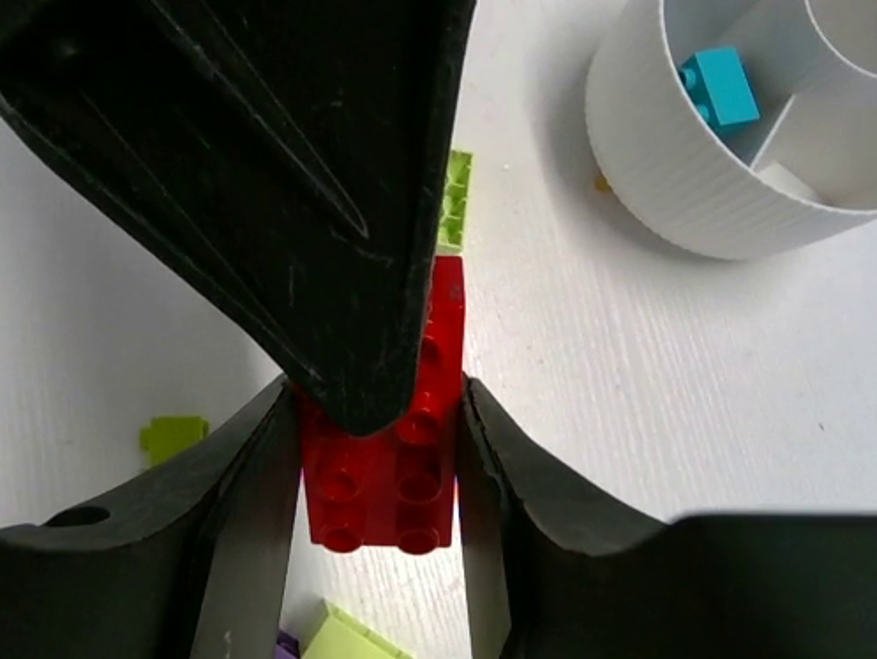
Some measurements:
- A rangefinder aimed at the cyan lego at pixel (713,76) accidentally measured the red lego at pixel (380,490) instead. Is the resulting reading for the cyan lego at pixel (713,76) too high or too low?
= too low
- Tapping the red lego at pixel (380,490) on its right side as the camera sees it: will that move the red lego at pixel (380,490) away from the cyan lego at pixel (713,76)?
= yes
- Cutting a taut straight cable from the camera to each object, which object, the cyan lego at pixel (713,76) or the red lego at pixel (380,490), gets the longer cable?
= the cyan lego
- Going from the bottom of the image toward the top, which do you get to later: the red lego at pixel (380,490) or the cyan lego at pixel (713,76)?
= the cyan lego
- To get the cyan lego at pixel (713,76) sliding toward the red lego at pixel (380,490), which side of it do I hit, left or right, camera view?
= right
